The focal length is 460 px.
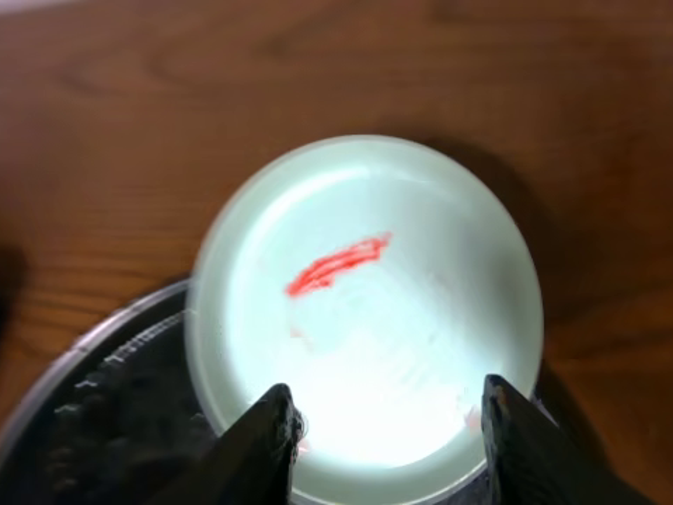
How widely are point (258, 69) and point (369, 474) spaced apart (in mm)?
295

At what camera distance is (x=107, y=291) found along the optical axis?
32.6cm

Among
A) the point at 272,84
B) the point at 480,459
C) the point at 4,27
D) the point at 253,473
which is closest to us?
the point at 253,473

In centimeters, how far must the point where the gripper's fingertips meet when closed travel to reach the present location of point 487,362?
14.7

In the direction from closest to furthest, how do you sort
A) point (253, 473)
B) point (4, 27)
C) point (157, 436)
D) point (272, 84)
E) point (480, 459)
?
1. point (253, 473)
2. point (480, 459)
3. point (157, 436)
4. point (272, 84)
5. point (4, 27)

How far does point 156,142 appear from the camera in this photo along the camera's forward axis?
14.16 inches

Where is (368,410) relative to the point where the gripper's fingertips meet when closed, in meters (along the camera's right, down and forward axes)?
(0.009, 0.048, 0.144)

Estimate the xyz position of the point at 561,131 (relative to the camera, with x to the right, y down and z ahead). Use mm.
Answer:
(142, -77, 275)

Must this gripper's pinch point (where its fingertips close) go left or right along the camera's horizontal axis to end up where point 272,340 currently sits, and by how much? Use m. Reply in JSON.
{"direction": "left", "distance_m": 0.043}

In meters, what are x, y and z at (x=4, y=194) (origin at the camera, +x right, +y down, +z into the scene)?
(-0.264, -0.047, 0.385)

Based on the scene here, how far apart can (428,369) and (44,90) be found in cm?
40.6

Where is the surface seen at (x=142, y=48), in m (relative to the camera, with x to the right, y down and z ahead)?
(-0.164, -0.174, 0.400)

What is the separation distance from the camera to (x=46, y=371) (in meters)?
0.32

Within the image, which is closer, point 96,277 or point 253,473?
point 253,473

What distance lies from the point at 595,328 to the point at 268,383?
0.18m

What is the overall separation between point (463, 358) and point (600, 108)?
18.3 centimetres

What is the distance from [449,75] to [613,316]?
191 millimetres

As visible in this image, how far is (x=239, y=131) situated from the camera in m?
0.34

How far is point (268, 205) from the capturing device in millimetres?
254

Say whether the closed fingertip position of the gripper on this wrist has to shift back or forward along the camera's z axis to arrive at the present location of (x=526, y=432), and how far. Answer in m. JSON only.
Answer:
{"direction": "back", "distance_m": 0.027}

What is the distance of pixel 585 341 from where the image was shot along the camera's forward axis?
230 mm

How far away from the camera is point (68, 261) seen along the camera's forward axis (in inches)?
13.55

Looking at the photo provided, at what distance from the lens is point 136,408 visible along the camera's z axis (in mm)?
282

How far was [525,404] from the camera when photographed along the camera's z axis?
0.07 meters

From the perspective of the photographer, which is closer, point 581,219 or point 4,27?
point 581,219

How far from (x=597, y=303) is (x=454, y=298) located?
80mm

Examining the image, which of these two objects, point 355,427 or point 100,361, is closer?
point 355,427
